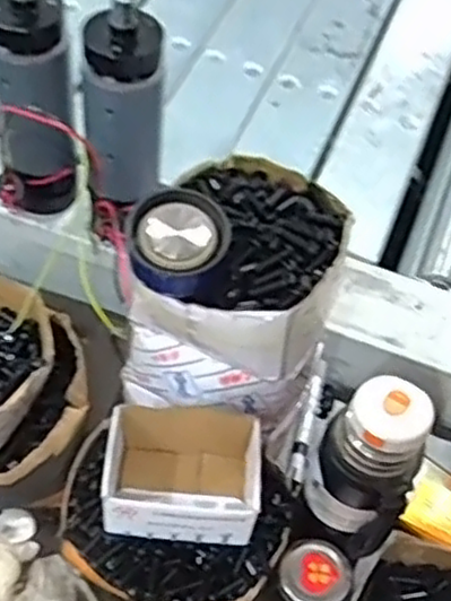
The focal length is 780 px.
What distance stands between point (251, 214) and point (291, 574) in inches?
11.60

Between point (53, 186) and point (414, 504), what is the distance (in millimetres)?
474

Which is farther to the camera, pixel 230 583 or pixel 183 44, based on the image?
pixel 183 44

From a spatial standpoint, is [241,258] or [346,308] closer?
[241,258]

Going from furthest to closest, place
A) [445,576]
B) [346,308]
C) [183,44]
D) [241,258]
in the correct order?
[183,44] → [346,308] → [445,576] → [241,258]

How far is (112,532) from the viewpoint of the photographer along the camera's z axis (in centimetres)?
58.9

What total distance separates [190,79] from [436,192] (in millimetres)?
327

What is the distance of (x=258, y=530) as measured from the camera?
2.063ft

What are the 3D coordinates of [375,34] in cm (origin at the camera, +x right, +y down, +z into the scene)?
(19.4, -33.8, 108.9)

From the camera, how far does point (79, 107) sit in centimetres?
71.1

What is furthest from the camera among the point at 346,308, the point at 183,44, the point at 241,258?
the point at 183,44

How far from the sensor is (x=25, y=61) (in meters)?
0.689

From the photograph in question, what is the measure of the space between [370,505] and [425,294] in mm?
298

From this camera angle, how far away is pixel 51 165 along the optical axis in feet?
2.606

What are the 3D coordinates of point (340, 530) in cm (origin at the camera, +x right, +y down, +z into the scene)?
(9.6, 19.2, 63.4)

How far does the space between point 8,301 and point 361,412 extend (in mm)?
344

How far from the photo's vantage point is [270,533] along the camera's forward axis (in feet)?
2.066

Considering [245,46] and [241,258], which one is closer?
[241,258]

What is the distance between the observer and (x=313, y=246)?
58.3 centimetres

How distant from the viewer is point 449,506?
2.381 ft

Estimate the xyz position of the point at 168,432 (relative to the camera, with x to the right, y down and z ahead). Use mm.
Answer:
(-48, 113, 651)

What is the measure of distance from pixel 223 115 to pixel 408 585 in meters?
0.575

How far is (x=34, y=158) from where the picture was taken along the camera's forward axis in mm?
783
